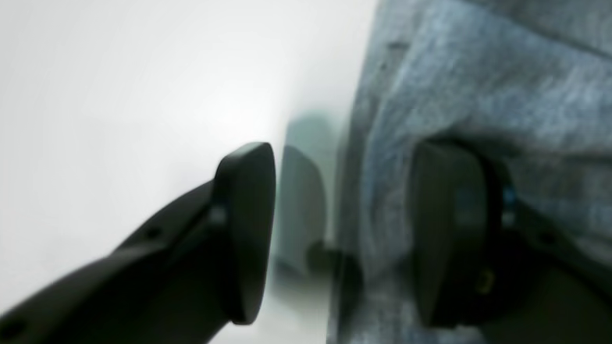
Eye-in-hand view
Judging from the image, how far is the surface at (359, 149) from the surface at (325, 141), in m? approx. 0.010m
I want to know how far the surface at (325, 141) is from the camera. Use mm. approx. 128mm
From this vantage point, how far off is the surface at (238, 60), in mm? approx. 126mm
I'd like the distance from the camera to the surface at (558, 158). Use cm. approx. 11.0cm
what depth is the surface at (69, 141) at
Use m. approx. 0.141m
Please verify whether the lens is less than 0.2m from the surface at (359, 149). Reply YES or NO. YES
